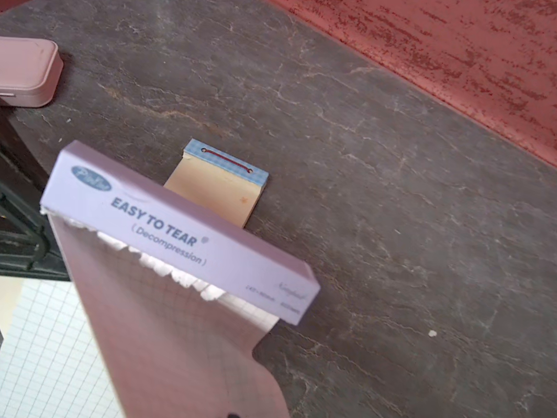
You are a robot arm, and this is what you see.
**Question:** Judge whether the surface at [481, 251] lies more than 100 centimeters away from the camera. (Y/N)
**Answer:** N.

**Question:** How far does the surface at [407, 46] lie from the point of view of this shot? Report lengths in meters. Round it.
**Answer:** It's about 0.54 meters away.

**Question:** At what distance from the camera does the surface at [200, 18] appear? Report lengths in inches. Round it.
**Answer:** About 21 inches from the camera.

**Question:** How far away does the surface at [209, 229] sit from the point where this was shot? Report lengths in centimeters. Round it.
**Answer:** I'd estimate 11 centimeters.

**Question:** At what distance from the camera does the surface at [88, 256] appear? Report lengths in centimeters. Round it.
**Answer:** Around 9 centimeters.

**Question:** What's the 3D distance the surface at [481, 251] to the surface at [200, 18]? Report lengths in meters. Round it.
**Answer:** Somewhere around 0.47 meters.

